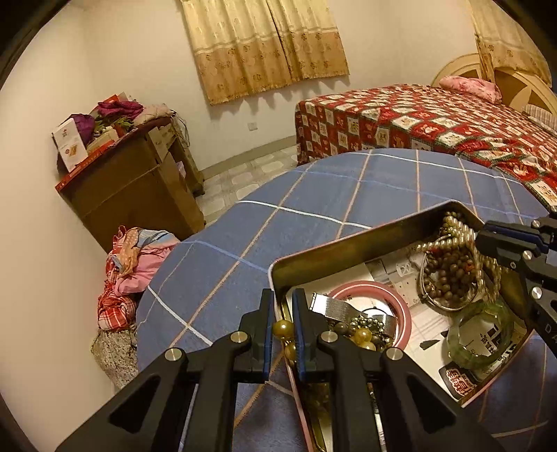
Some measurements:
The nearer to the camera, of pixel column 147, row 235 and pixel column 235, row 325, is pixel column 235, row 325.
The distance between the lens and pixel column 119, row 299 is 734 millimeters.
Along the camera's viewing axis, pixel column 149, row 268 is 846 millimeters out.
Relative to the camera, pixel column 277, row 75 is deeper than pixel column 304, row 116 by 434 millimeters.
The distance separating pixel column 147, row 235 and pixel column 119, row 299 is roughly 350 millimeters.
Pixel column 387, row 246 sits 185 millimeters from the camera.
